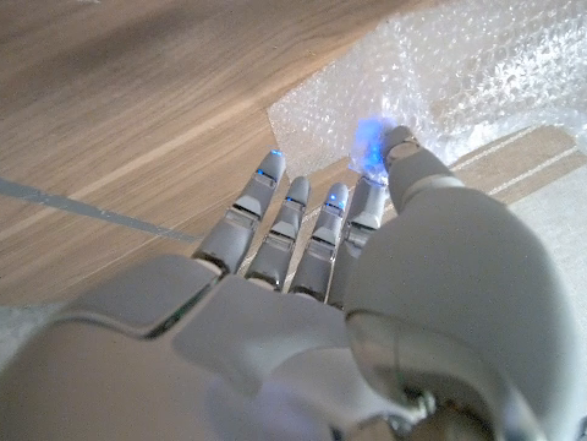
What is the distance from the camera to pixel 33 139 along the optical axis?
240 mm

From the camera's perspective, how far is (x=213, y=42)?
0.767ft

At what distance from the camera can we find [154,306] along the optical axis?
67 millimetres

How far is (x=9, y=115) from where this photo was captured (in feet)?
0.713

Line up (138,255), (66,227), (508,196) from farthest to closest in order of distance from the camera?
(508,196) > (138,255) > (66,227)

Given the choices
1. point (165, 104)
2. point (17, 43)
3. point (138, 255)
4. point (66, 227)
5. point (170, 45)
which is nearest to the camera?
point (17, 43)

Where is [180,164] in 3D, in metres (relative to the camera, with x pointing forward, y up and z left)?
(0.347, 0.061, 0.132)

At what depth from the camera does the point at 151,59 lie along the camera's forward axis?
0.736ft

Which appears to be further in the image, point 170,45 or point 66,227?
point 66,227

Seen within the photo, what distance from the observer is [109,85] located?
0.229 metres

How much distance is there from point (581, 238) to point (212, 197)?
1006 mm

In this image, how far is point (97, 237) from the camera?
1.314 ft

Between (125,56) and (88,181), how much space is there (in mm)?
145

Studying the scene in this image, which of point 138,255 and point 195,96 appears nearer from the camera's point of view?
point 195,96

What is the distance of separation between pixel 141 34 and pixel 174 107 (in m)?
0.068

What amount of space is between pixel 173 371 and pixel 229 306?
0.057 feet

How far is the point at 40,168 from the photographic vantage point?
0.267 meters

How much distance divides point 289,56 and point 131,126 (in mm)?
159

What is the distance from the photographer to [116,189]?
33.5cm

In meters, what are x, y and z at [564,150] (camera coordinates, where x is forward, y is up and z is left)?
(0.747, 0.201, -0.836)

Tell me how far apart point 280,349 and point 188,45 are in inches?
9.33

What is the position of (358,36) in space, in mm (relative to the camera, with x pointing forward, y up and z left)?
(295, 184, -73)

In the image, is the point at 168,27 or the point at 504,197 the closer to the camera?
the point at 168,27
